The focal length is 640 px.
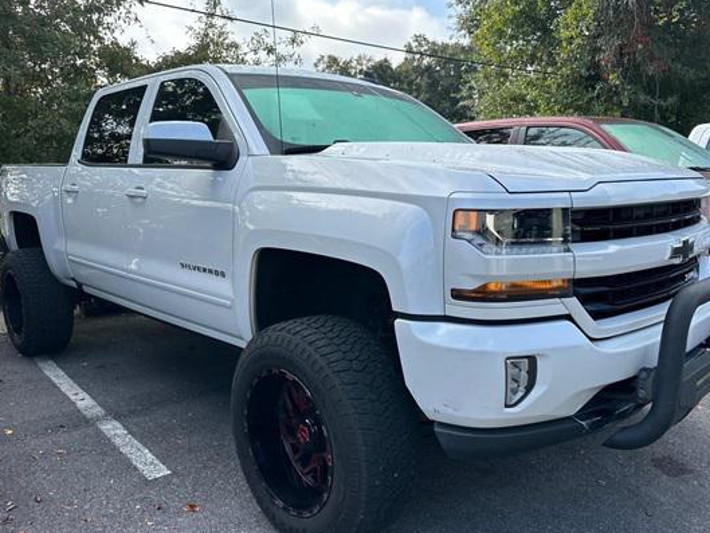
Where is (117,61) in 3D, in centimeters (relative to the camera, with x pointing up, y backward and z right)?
(248, -792, -287)

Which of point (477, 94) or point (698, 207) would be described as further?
point (477, 94)

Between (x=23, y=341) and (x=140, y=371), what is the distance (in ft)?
3.16

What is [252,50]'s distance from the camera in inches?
377

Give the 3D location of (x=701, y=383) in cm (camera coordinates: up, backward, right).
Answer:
(-42, -226, 124)

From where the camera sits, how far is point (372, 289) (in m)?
2.76

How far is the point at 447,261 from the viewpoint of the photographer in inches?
79.5

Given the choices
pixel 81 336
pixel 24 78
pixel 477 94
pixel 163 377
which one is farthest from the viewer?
pixel 477 94

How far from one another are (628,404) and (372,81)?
2886 millimetres

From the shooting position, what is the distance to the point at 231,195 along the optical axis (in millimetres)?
2951

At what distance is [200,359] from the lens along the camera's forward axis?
5.08 metres

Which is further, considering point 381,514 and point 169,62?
point 169,62

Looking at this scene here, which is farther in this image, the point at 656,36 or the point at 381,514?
the point at 656,36

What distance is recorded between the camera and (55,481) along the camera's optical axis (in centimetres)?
311

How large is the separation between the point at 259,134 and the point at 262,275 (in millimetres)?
660

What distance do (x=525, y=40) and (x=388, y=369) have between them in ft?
39.1

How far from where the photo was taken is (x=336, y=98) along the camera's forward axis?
3523 millimetres

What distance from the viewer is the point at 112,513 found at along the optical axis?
2808 millimetres

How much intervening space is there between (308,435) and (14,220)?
417cm

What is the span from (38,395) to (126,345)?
1212 millimetres

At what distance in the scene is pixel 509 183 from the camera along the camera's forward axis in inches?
81.1

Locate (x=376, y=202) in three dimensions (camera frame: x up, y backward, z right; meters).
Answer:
(0.23, -2.26, 0.08)

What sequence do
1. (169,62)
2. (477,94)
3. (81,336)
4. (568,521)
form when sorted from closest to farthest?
(568,521) < (81,336) < (169,62) < (477,94)
